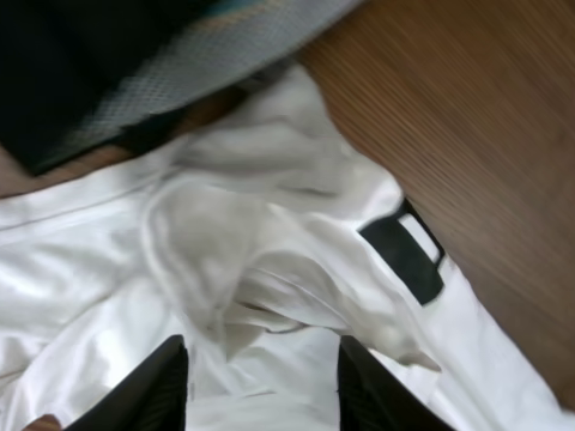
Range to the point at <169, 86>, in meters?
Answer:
Roughly 0.099 meters from the viewpoint.
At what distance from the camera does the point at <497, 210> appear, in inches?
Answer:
10.5 inches or so.
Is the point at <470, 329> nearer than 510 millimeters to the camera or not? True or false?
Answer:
true
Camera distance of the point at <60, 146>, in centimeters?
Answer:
That's 7.5 centimeters.
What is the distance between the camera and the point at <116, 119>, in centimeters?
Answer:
I'd estimate 9.6 centimeters.
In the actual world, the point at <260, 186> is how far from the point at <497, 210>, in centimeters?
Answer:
They're about 17.2 centimeters apart.
